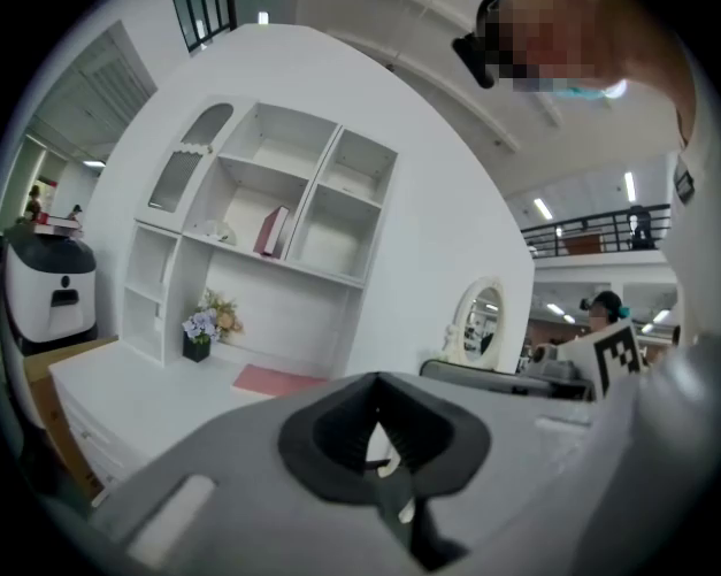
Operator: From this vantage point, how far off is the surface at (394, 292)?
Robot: 907mm
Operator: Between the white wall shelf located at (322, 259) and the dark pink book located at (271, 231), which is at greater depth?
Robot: The white wall shelf
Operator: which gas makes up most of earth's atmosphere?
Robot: Nitrogen
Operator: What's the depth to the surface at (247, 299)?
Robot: 725mm
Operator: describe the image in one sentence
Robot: A fisheye view past a gray and black gripper shows a white desk with a shelf unit against a white wall, with a person leaning in at the upper right.
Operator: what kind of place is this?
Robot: It's a large indoor space with furniture set up and a railed upper level in the background.
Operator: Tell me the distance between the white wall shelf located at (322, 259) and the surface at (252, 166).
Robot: 489mm
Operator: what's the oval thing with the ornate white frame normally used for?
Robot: It's a mirror, used for seeing your own reflection.
